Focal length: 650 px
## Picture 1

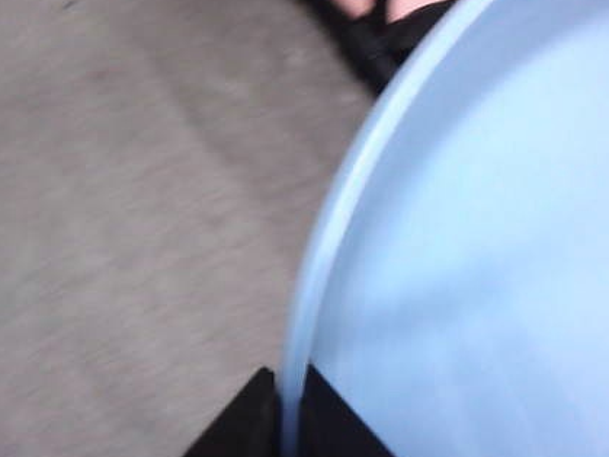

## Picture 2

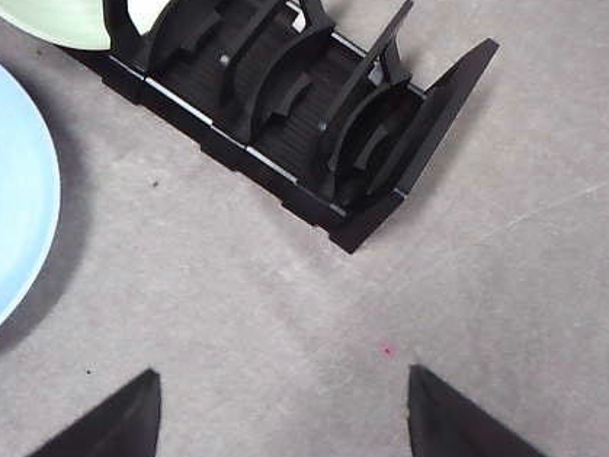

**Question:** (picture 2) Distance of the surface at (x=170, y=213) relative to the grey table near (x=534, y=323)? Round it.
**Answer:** I'd say 0.22 metres.

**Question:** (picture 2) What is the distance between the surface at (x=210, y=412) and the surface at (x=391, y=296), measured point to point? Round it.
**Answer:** About 0.12 metres, straight-line.

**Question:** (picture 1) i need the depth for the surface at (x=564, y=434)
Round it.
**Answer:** Looks like 0.16 metres.

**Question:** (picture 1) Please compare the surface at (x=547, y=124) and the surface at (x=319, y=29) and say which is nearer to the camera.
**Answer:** Looks like the surface at (x=547, y=124).

